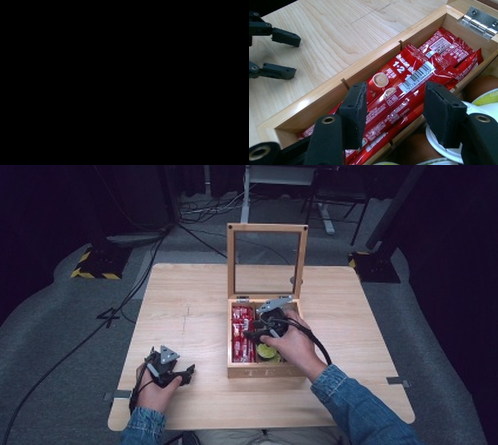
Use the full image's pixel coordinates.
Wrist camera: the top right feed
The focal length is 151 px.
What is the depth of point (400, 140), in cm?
12.1
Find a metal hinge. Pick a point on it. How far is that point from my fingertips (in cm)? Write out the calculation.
Where the fingertips would meet: at (394, 91), depth ~ 11.2 cm
Metal hinge: at (482, 22), depth ~ 15.5 cm
Forward = object depth - fingertip depth = 15.5 - 11.2 = 4.3 cm
Right of the fingertips ~ 9.5 cm
Down from the fingertips ~ -7.0 cm
Distance = sqrt(forward**2 + right**2 + down**2) = sqrt(4.3**2 + 9.5**2 + (-7.0)**2) = 12.6 cm
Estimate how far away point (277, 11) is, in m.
0.323
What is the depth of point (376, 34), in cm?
26.3
